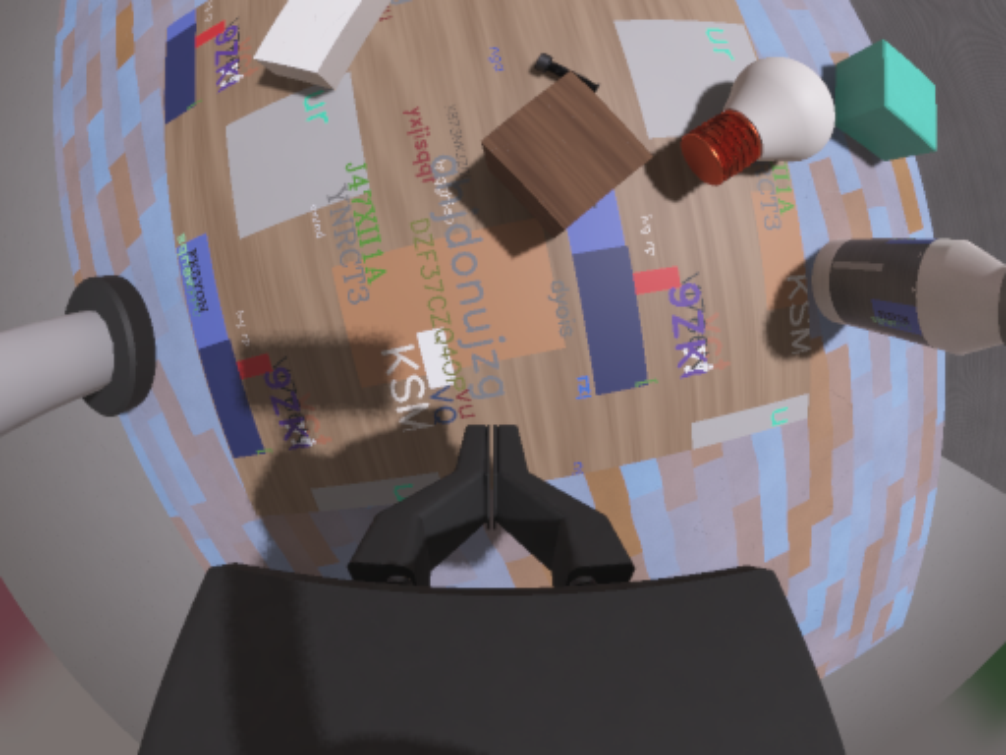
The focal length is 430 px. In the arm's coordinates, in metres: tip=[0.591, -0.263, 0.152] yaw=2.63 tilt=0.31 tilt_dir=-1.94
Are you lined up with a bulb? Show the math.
Bulb: pixel (763, 120)
Spot straight below the gripper: (499, 386)
Gap right in the picture ~ 0.105 m
Gap up in the picture ~ 0.122 m
Picture right, in the arm's axes = (cos(yaw), sin(yaw)) = (cos(2.63), sin(2.63)) = (-0.872, 0.490)
Picture up, in the arm's axes = (-sin(yaw), cos(yaw)) = (-0.490, -0.872)
Move = gap right * picture right + gap up * picture up = 0.105 * (-0.872, 0.490) + 0.122 * (-0.490, -0.872) = (-0.151, -0.055) m
New position = tip + move = (0.591, -0.263) + (-0.151, -0.055) = (0.440, -0.318) m
Distance to move = sqrt((-0.151)**2 + (-0.055)**2) = 0.161 m
Lined up (within 0.02 m)? 0.161 >= 0.02, so no
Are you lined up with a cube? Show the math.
Cube: pixel (562, 154)
Spot straight below the gripper: (499, 386)
Gap right in the picture ~ 0.022 m
Gap up in the picture ~ 0.095 m
Picture right, in the arm's axes = (cos(yaw), sin(yaw)) = (cos(2.63), sin(2.63)) = (-0.872, 0.490)
Picture up, in the arm's axes = (-sin(yaw), cos(yaw)) = (-0.490, -0.872)
Move = gap right * picture right + gap up * picture up = 0.022 * (-0.872, 0.490) + 0.095 * (-0.490, -0.872) = (-0.066, -0.072) m
New position = tip + move = (0.591, -0.263) + (-0.066, -0.072) = (0.525, -0.335) m
Distance to move = sqrt((-0.066)**2 + (-0.072)**2) = 0.098 m
Lined up (within 0.02 m)? 0.098 >= 0.02, so no
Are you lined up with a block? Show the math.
Block: pixel (319, 38)
Spot straight below the gripper: (499, 386)
Gap right in the picture ~ -0.083 m
Gap up in the picture ~ 0.166 m
Picture right, in the arm's axes = (cos(yaw), sin(yaw)) = (cos(2.63), sin(2.63)) = (-0.872, 0.490)
Picture up, in the arm's axes = (-sin(yaw), cos(yaw)) = (-0.490, -0.872)
Move = gap right * picture right + gap up * picture up = -0.083 * (-0.872, 0.490) + 0.166 * (-0.490, -0.872) = (-0.009, -0.185) m
New position = tip + move = (0.591, -0.263) + (-0.009, -0.185) = (0.582, -0.448) m
Distance to move = sqrt((-0.009)**2 + (-0.185)**2) = 0.185 m
Lined up (within 0.02 m)? 0.185 >= 0.02, so no
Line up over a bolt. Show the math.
Bolt: pixel (560, 69)
Spot straight below the gripper: (499, 386)
Gap right in the picture ~ 0.026 m
Gap up in the picture ~ 0.148 m
Picture right, in the arm's axes = (cos(yaw), sin(yaw)) = (cos(2.63), sin(2.63)) = (-0.872, 0.490)
Picture up, in the arm's axes = (-sin(yaw), cos(yaw)) = (-0.490, -0.872)
Move = gap right * picture right + gap up * picture up = 0.026 * (-0.872, 0.490) + 0.148 * (-0.490, -0.872) = (-0.095, -0.116) m
New position = tip + move = (0.591, -0.263) + (-0.095, -0.116) = (0.496, -0.379) m
Distance to move = sqrt((-0.095)**2 + (-0.116)**2) = 0.150 m
Lined up before the move (within 0.02 m)? 0.150 >= 0.02, so no
